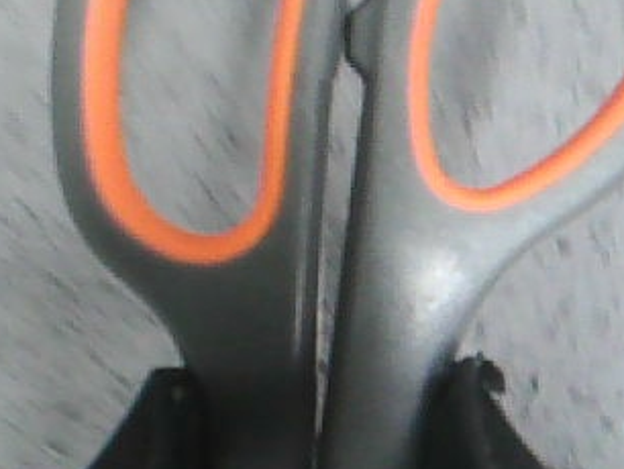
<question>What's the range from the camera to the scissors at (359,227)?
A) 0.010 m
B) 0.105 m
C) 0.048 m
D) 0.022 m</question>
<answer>B</answer>
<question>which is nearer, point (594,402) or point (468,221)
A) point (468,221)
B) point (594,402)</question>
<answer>A</answer>
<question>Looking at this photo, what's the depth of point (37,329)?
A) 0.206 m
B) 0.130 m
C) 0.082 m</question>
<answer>A</answer>
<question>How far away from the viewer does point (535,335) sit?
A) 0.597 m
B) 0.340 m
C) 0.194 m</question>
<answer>C</answer>
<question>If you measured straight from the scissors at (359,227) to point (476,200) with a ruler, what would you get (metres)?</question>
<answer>0.012 m</answer>
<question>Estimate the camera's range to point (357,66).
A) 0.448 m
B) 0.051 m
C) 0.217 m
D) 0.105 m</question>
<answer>D</answer>
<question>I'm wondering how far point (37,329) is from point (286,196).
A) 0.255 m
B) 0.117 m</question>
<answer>B</answer>
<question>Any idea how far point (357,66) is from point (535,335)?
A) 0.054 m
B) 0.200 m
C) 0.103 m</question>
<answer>C</answer>
